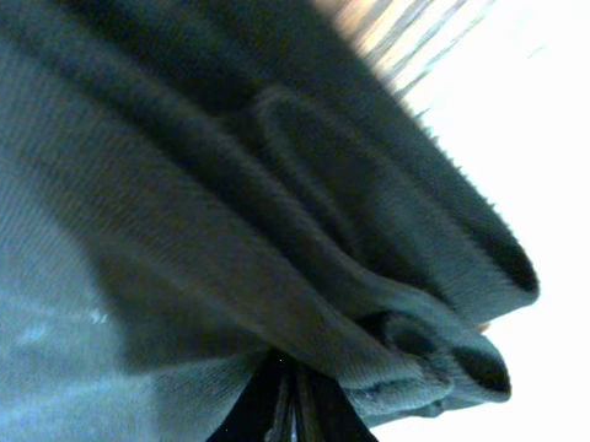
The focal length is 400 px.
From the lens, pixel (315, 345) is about 84 mm away.
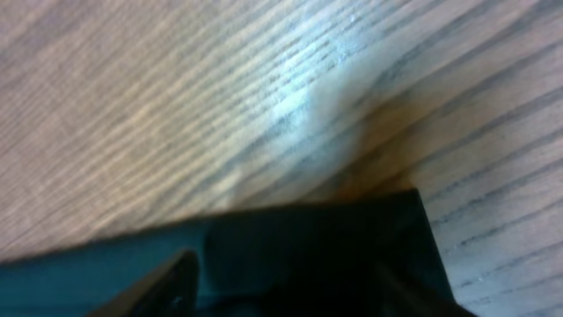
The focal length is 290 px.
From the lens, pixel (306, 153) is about 103 mm away.
